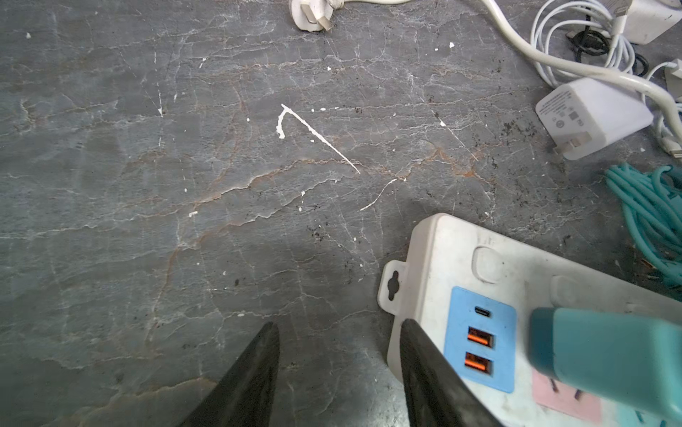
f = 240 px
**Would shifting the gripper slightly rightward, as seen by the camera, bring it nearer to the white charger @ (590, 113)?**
Yes.

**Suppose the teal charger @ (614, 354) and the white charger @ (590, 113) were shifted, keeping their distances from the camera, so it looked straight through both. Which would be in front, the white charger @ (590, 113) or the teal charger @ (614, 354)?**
The teal charger.

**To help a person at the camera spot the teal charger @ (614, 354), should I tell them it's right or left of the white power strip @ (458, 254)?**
Right.

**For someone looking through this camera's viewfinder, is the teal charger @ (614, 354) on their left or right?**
Right.

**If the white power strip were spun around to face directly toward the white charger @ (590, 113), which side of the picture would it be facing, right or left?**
Right.

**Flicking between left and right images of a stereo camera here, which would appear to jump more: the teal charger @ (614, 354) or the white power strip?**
The teal charger.

